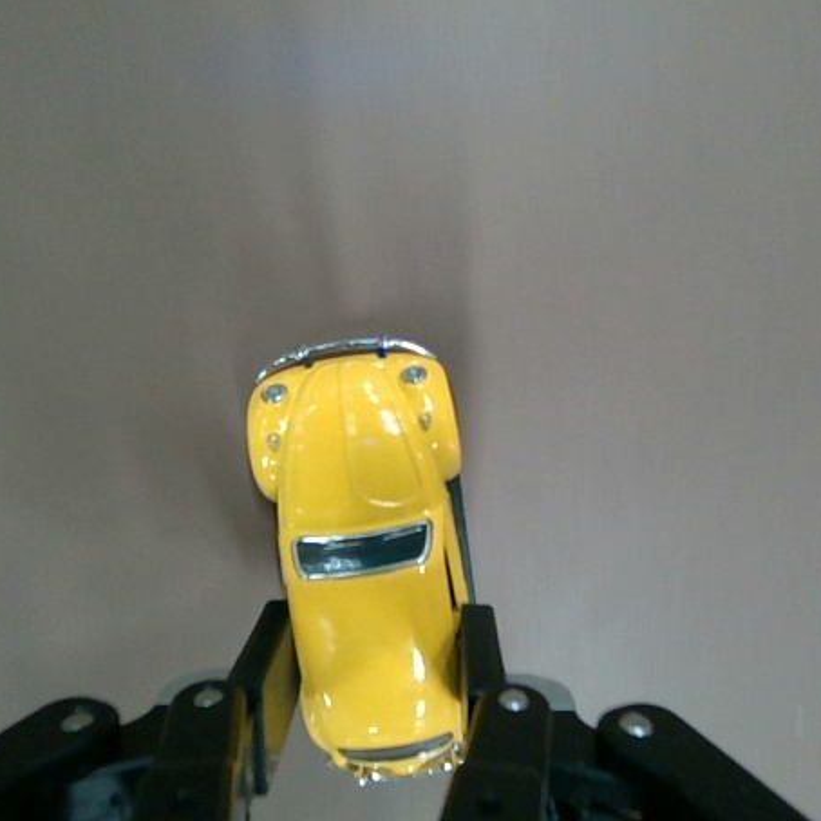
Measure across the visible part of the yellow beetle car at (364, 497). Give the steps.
Actual span ≈ 9.9 cm
Edge pixels: (333, 341), (420, 772)
Span in pixels = sqrt((420 - 333)^2 + (772 - 341)^2) = 440 px
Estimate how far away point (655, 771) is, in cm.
9.7
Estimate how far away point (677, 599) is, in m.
0.185
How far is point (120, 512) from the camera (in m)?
0.167
